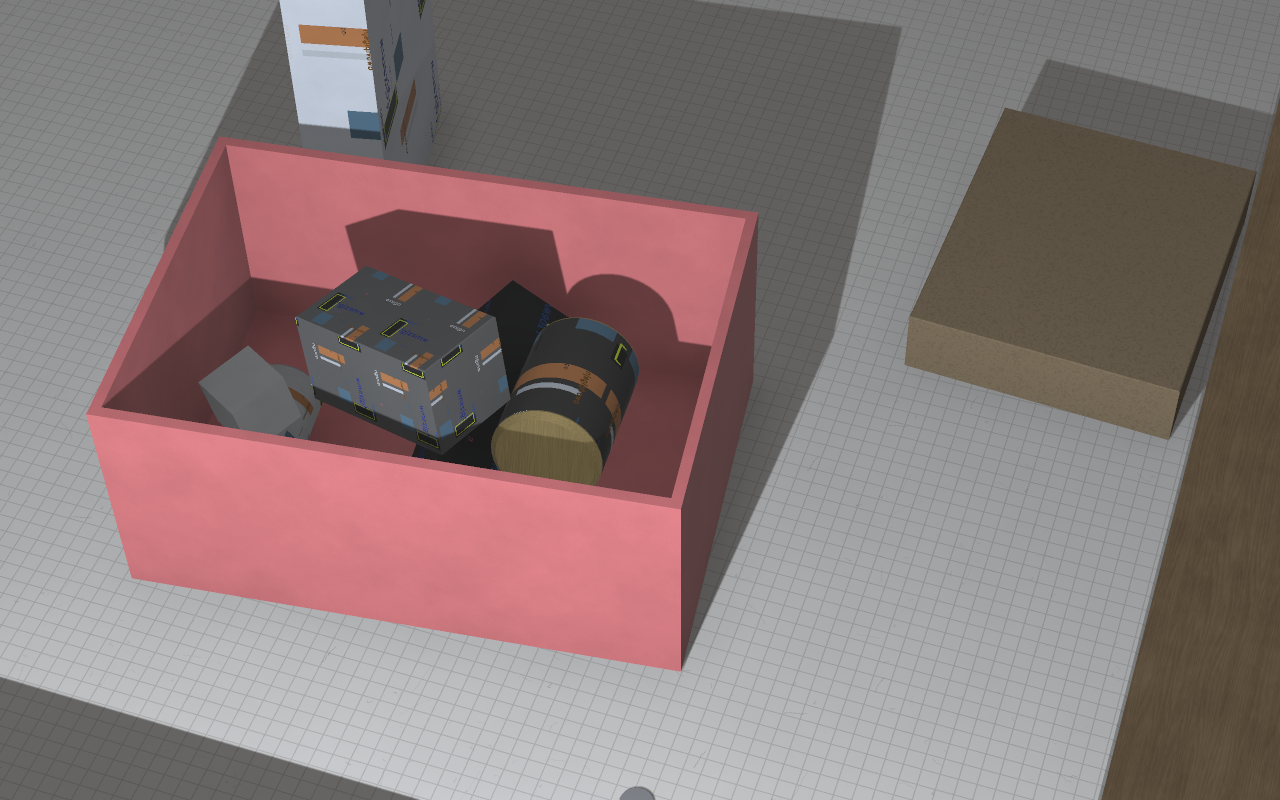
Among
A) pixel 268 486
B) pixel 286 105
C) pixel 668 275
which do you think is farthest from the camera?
pixel 286 105

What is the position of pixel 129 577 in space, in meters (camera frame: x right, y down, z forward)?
(-0.346, 0.120, 1.669)

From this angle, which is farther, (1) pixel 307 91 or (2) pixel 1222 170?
(2) pixel 1222 170

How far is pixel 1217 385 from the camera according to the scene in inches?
119.20

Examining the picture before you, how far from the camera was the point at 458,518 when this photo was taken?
1.539 m

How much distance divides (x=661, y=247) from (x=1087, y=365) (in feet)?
1.014

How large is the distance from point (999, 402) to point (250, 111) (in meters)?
0.652

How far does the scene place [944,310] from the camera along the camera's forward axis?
68.95 inches

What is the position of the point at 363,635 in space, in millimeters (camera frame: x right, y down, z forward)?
(-184, 156, 1635)

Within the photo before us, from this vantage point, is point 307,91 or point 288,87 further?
point 288,87

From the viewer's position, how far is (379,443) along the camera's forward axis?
68.54 inches

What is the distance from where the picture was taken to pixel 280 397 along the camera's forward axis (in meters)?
1.657

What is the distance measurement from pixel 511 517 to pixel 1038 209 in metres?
0.519

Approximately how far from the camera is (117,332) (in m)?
1.819

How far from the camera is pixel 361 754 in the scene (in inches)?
61.95

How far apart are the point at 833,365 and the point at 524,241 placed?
0.249m

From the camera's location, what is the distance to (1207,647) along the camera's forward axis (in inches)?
109.04
